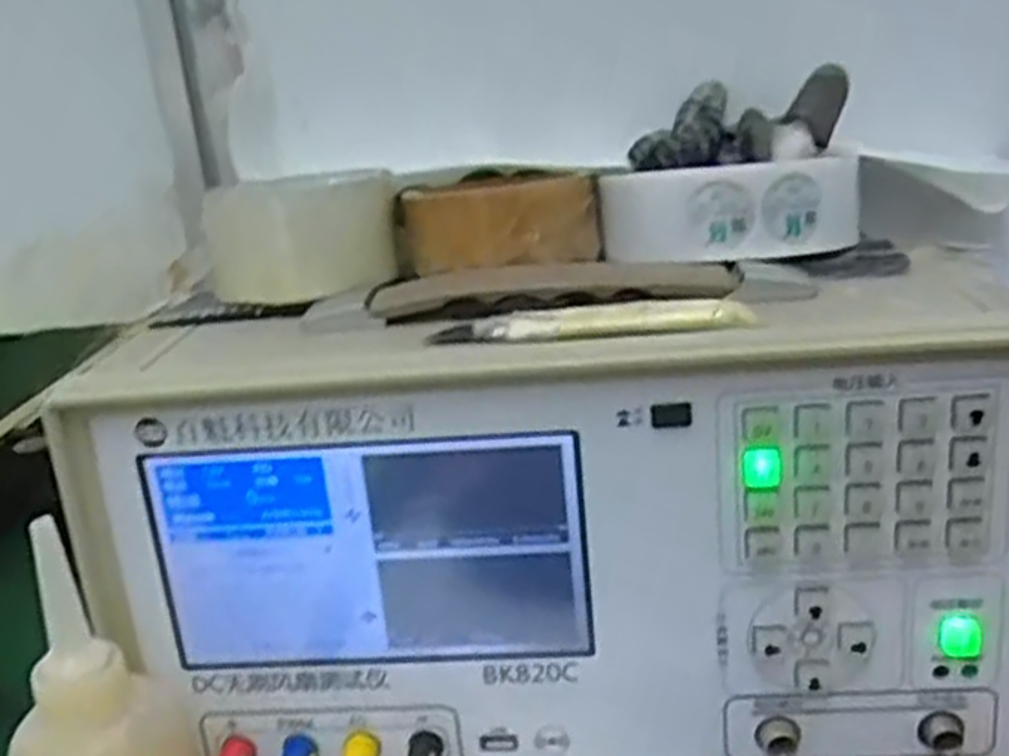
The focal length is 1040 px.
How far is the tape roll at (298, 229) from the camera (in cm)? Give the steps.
Opposite edges: (207, 249), (393, 233)
Physical size: about 8.2 cm
Size in the image = sqrt((393 - 207)^2 + (249 - 233)^2) = 187 px
Depth = focal length * physical size / size in the image = 1040 * 8.2 / 187 = 45.6 cm
